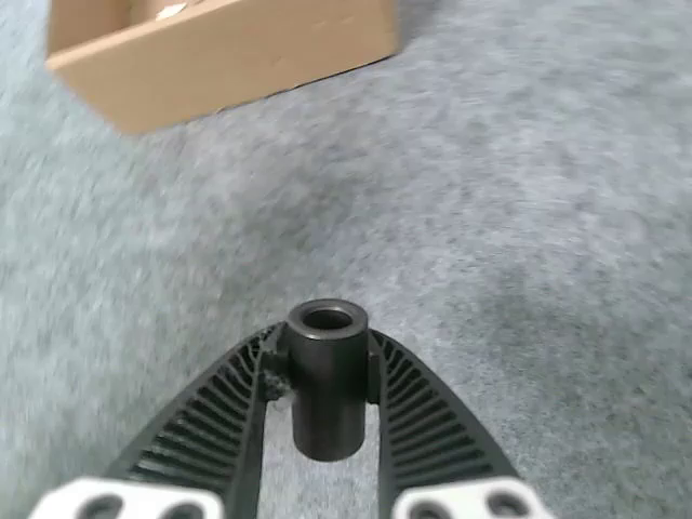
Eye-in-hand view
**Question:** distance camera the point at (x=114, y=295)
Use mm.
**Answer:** 274mm

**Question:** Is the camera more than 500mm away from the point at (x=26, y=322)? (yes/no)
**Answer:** no

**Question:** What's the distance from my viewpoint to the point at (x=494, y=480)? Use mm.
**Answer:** 79mm

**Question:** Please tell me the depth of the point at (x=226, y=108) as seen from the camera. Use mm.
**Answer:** 305mm

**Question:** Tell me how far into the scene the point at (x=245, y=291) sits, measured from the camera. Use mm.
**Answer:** 254mm

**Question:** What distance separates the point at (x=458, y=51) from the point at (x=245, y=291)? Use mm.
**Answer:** 177mm

